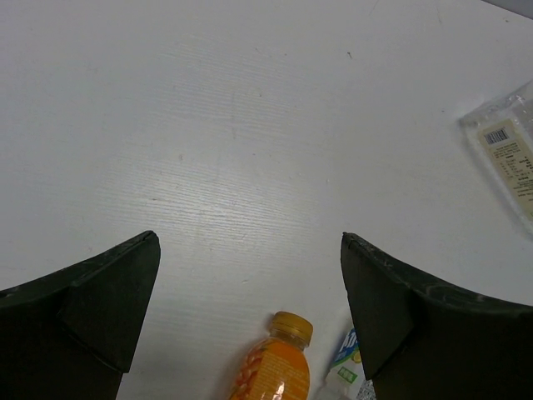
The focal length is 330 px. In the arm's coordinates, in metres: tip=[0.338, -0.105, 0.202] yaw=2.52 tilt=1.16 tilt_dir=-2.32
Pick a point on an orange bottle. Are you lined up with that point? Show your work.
Orange bottle: at (271, 367)
Going straight down, the gripper lands at: (203, 265)
Gap right in the image ~ 0.055 m
Gap up in the image ~ -0.085 m
Image right, in the arm's axes = (cos(yaw), sin(yaw)) = (cos(2.52), sin(2.52)) = (-0.813, 0.582)
Image up, in the arm's axes = (-sin(yaw), cos(yaw)) = (-0.582, -0.813)
Move = gap right * image right + gap up * image up = 0.055 * (-0.813, 0.582) + (-0.085) * (-0.582, -0.813) = (0.005, 0.101) m
Target = tip + move = (0.338, -0.105) + (0.005, 0.101) = (0.343, -0.004) m
Distance to move = sqrt(0.005**2 + 0.101**2) = 0.101 m
Lined up (within 0.02 m)? 0.101 >= 0.02, so no
